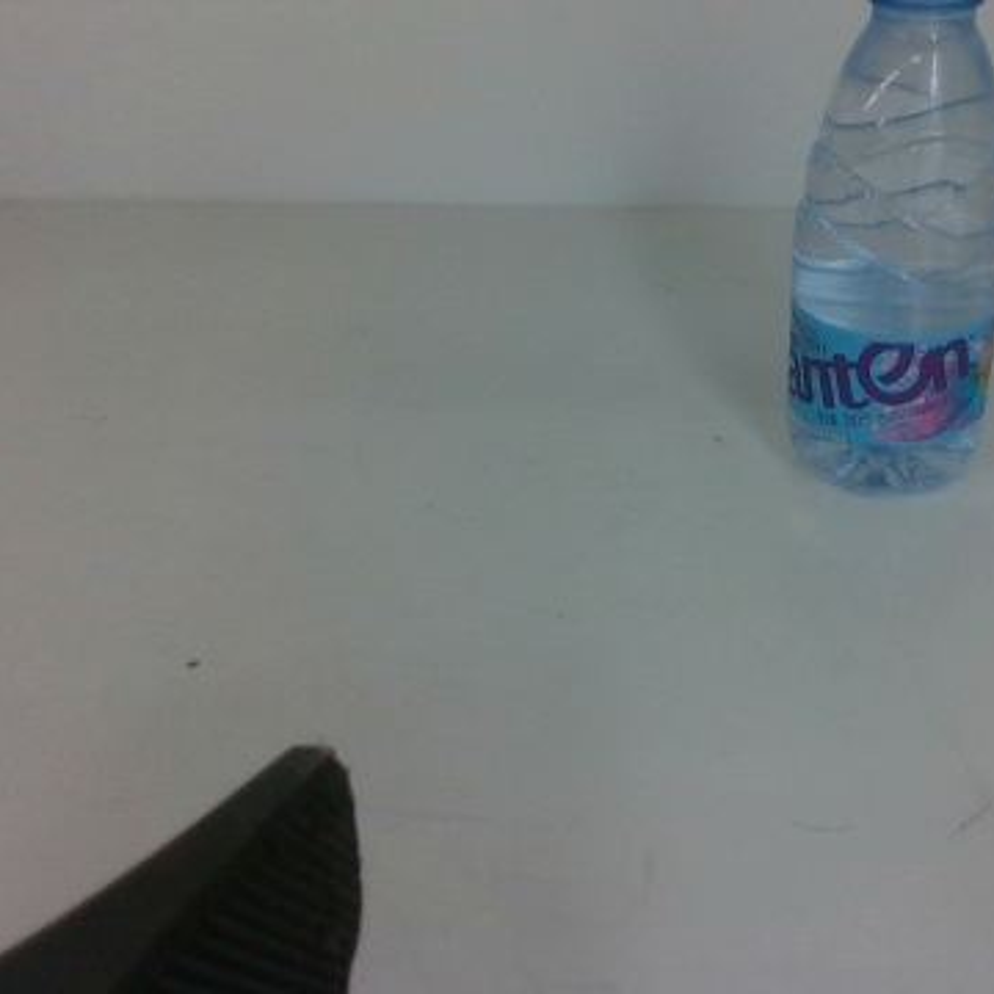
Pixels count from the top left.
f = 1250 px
Prompt: How much further along its pointing direction must the tool tip go to reach the level of the bottle at (901,219)? A rough figure will do. Spell it out.
Response: Two hundred fifty-nine millimetres

Prompt: The gripper needs to line up with the bottle at (901,219); what side-to-side move does that take? A rough figure will do. Spell it out.
Response: Right sixty-one millimetres

